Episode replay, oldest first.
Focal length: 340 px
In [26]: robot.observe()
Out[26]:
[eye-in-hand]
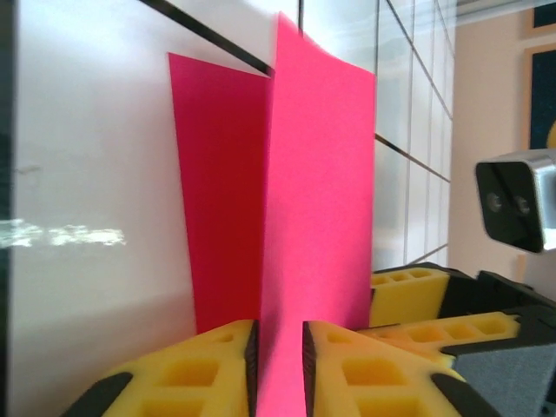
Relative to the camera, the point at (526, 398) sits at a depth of 11.3 cm.
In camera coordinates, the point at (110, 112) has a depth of 7.5 cm.
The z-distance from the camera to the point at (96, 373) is 7.4 cm.
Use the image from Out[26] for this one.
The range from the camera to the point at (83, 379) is 7.2 cm.
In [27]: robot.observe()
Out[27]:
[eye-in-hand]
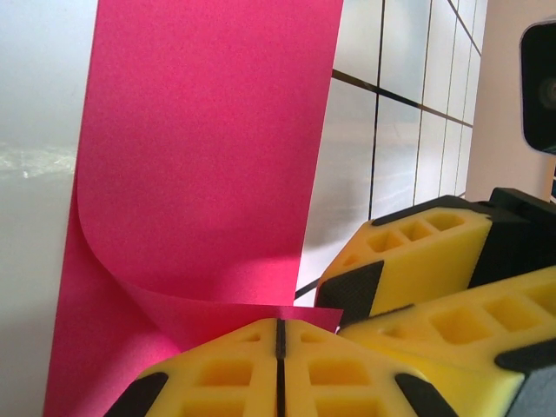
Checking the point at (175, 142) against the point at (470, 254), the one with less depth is the point at (175, 142).
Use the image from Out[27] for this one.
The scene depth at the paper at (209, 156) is 10.4 cm.
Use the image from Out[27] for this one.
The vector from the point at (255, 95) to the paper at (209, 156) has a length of 3.0 cm.
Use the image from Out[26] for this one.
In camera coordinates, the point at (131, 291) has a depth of 8.1 cm.
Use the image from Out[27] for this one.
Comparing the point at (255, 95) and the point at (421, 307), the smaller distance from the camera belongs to the point at (421, 307).
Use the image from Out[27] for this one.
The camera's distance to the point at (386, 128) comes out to 22.2 cm.
